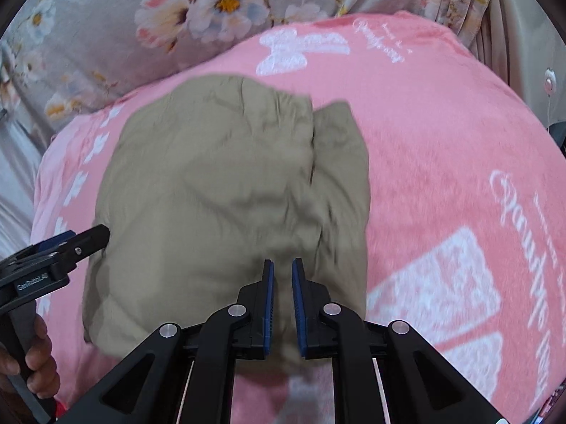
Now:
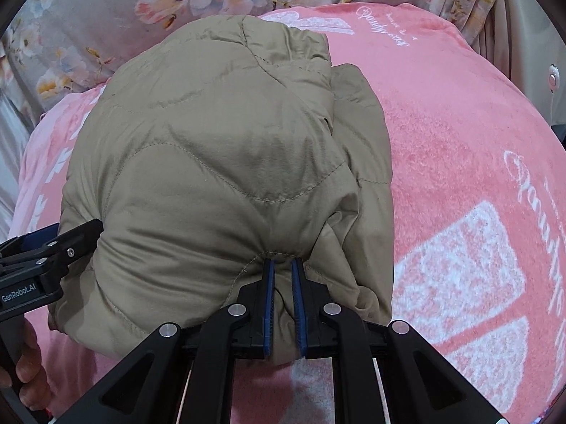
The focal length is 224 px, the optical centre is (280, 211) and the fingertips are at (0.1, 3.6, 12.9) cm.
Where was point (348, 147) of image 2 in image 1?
[328, 196]
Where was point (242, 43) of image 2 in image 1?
[240, 109]
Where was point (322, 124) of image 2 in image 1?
[302, 181]
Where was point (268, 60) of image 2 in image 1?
[260, 127]
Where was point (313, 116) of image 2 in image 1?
[294, 176]
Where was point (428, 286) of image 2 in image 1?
[400, 308]
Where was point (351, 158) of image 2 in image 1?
[330, 205]
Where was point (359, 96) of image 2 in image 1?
[343, 139]
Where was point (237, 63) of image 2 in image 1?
[235, 131]
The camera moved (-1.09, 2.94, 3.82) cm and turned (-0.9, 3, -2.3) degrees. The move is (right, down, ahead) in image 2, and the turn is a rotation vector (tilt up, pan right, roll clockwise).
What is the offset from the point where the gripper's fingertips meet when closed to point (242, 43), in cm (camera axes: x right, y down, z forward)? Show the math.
In image 1: (240, 109)
Lens distortion: too large to triangulate
Depth ~ 13.7 cm
Right of the camera ~ -3.0 cm
Down from the camera ~ -13.3 cm
Offset = (right, down, depth) - fingertips = (-3.0, -13.3, 13.7) - (0.1, 3.6, 12.9) = (-3.1, -16.9, 0.8) cm
If I closed now, would that point be between the fingertips? no
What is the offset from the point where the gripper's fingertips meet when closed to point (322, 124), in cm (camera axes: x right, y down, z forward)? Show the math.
In image 1: (302, 181)
Lens distortion: too large to triangulate
Depth ~ 11.1 cm
Right of the camera ~ 2.2 cm
Down from the camera ~ -4.7 cm
Offset = (right, down, depth) - fingertips = (2.2, -4.7, 11.1) - (0.1, 3.6, 12.9) = (2.1, -8.3, -1.8) cm
If I closed now, would that point be between the fingertips? no
